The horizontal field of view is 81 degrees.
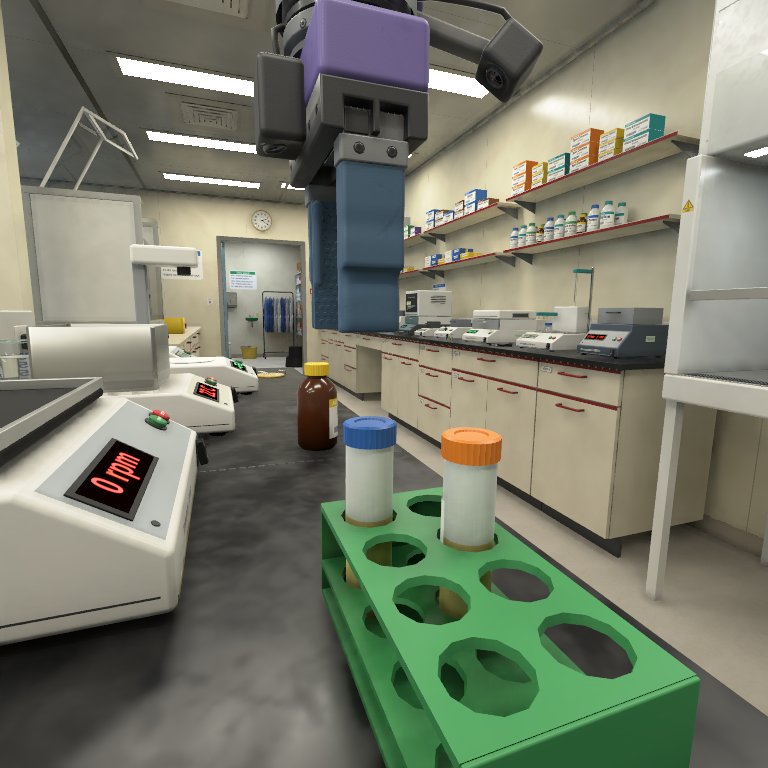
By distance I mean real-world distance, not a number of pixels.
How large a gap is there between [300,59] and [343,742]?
0.998 ft

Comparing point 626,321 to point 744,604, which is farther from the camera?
point 626,321

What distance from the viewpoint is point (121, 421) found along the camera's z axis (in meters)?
0.402

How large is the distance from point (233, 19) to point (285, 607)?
326.2cm

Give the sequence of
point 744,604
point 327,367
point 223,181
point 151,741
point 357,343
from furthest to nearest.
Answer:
point 223,181 > point 357,343 > point 744,604 > point 327,367 > point 151,741

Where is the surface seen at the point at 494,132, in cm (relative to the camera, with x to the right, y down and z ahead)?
(91.3, -207.9, 368.2)

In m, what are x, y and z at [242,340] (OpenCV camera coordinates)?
(-3.333, -1.025, 10.494)

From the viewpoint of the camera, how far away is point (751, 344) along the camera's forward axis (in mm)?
1611

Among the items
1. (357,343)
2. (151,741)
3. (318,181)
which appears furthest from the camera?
(357,343)

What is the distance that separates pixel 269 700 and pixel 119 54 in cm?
390.0

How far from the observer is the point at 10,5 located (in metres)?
2.452

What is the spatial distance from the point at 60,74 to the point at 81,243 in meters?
1.456

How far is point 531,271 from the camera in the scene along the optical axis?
130.78 inches

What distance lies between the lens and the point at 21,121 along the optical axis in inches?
155.65

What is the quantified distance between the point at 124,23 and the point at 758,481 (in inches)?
161.32

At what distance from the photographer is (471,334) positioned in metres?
3.060

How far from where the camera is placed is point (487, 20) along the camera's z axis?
99.68 inches

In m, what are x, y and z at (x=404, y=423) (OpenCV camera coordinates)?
(0.192, 0.371, 4.183)

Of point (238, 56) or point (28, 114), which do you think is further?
point (28, 114)

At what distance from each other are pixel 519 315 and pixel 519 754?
2971mm

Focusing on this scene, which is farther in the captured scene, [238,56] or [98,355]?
[238,56]

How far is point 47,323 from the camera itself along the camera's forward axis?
2.742 metres

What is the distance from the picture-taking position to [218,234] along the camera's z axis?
6.454 meters
